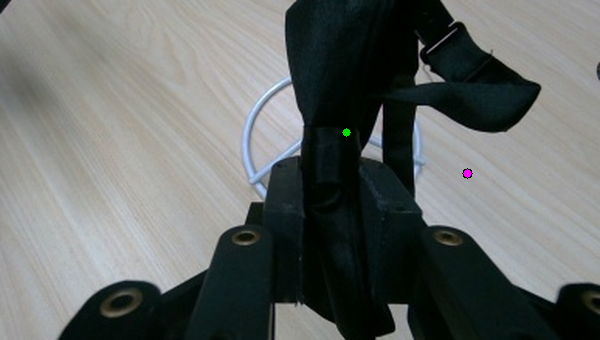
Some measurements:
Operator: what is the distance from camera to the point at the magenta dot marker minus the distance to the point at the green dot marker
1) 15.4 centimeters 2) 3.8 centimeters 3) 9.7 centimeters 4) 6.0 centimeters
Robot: 1
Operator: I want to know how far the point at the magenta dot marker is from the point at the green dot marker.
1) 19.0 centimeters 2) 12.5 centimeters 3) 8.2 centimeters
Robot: 1
